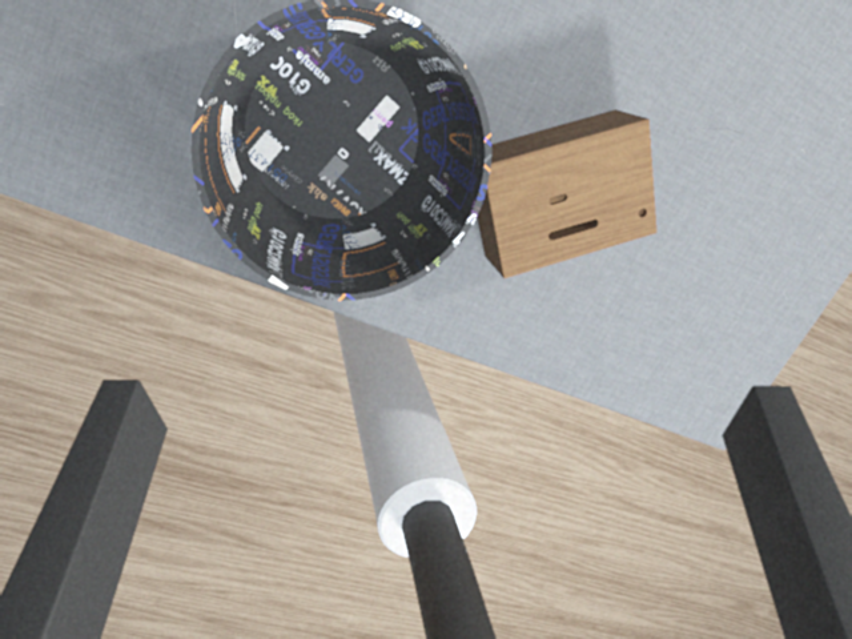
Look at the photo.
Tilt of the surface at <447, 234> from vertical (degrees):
2
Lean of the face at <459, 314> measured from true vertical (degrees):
90
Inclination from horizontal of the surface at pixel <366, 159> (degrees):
0
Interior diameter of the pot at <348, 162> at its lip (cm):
16
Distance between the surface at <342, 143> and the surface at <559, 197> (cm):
16
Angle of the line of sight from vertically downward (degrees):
27
